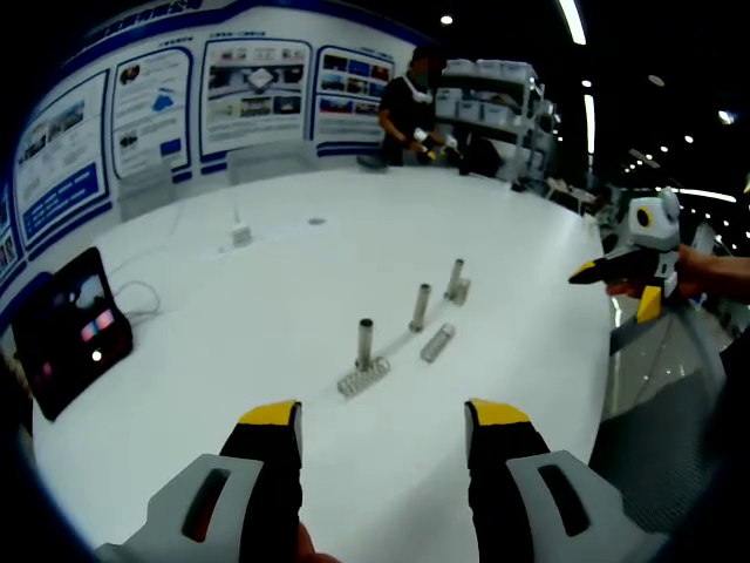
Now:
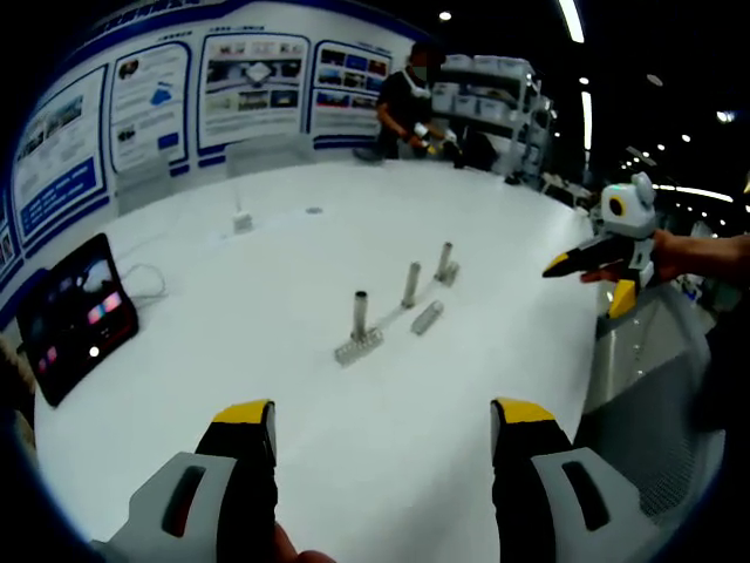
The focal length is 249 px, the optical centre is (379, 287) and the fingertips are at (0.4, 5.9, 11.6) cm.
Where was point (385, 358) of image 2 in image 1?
[392, 388]
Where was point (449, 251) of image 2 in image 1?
[460, 268]
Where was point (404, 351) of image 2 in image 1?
[413, 380]
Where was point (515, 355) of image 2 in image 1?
[527, 378]
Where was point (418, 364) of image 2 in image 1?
[428, 395]
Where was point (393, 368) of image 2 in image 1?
[401, 401]
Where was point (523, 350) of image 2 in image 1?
[536, 373]
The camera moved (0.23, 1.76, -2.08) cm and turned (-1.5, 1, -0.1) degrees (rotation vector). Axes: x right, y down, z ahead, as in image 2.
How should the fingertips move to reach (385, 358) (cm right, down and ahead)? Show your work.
In image 1: (392, 388)
Lens distortion: too large to triangulate
Estimated depth ≈ 23.8 cm
Right of the camera ≈ 0.6 cm
Down from the camera ≈ 7.0 cm
Offset = (right, down, depth) - fingertips = (0.6, 7.0, 23.8) - (0.4, 5.9, 11.6) = (0.2, 1.1, 12.2) cm
Between the fingers? no
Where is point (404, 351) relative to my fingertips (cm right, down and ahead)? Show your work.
In image 1: (413, 380)
Lens distortion: too large to triangulate
Estimated depth ≈ 24.8 cm
Right of the camera ≈ 2.6 cm
Down from the camera ≈ 6.5 cm
Offset = (right, down, depth) - fingertips = (2.6, 6.5, 24.8) - (0.4, 5.9, 11.6) = (2.2, 0.6, 13.2) cm
Between the fingers? no
